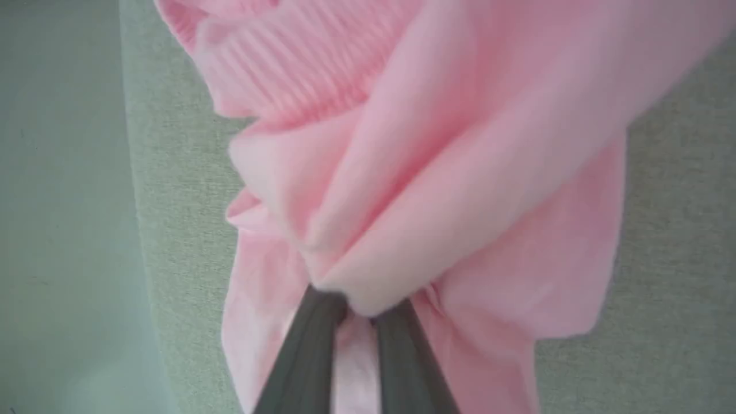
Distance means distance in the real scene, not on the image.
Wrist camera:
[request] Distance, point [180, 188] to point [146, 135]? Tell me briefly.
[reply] The 3D distance between point [180, 188] and point [146, 135] comes to 0.04 m.
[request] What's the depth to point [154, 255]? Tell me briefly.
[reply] Point [154, 255] is at a depth of 0.18 m.
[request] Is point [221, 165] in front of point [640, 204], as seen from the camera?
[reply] No
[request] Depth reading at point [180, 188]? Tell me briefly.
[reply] From the lens, point [180, 188] is about 0.16 m away.
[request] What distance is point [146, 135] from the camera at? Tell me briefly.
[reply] Point [146, 135] lies at roughly 0.17 m from the camera.
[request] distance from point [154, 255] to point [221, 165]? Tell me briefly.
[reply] The Euclidean distance from point [154, 255] to point [221, 165] measures 0.09 m.
